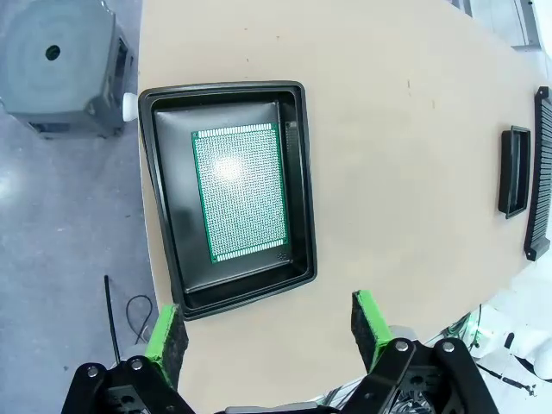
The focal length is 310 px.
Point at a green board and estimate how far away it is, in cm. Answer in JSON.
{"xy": [238, 159], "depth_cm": 27.6}
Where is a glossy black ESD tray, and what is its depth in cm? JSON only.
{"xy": [208, 288], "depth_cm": 28.3}
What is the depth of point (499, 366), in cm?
167.1
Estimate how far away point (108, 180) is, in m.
0.998
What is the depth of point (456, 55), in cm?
39.4
